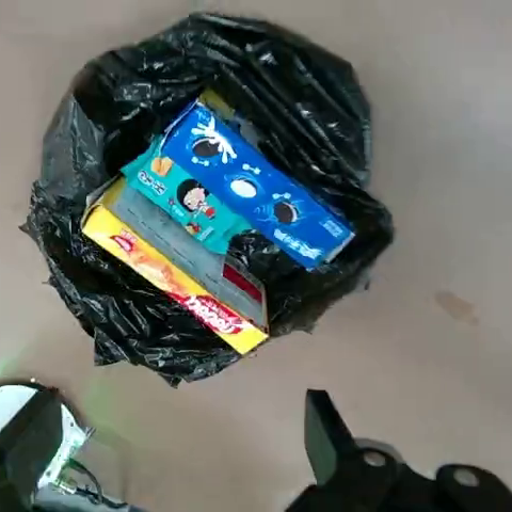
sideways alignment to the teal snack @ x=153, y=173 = left 2 inches
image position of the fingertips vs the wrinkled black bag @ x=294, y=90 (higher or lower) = lower
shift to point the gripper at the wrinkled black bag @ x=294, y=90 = right 3 inches, then up 6 inches
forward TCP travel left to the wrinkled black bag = 8 inches
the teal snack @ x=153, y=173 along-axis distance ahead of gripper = 9 inches
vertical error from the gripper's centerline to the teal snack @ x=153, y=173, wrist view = up 4 inches
